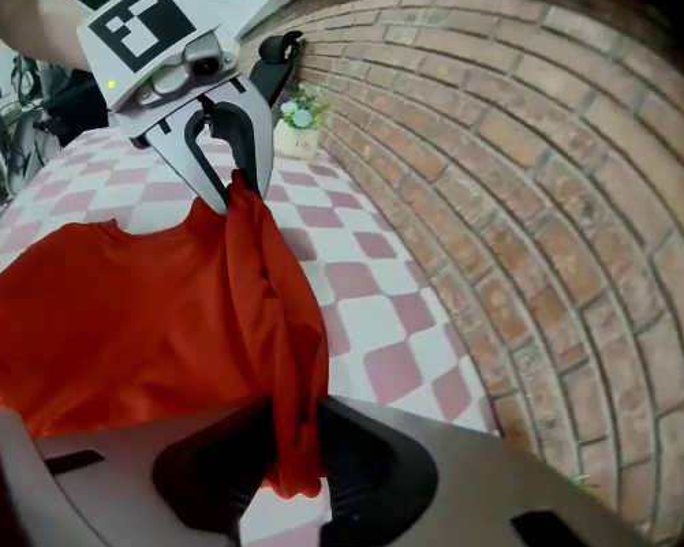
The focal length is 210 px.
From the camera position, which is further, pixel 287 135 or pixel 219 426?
pixel 287 135

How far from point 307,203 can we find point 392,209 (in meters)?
0.191

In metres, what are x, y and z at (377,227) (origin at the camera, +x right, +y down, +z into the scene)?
(0.075, -0.097, 0.437)

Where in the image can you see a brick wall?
(526, 210)

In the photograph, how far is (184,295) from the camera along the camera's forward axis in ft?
0.512

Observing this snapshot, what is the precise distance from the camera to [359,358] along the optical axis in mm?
228

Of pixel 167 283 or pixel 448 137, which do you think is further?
pixel 448 137

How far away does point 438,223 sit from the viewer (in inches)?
14.71

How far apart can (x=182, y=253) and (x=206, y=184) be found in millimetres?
95

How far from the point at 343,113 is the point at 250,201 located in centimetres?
58.8

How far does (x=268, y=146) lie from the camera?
0.511 ft

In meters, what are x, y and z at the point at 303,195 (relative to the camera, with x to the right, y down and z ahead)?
(-0.072, -0.156, 0.398)

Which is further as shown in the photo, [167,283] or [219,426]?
[167,283]

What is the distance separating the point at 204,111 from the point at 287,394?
0.707 ft

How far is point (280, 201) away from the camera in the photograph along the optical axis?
35.5cm

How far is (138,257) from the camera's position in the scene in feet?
0.530

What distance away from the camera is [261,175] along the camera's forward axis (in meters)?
0.159

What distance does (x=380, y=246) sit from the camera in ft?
1.291
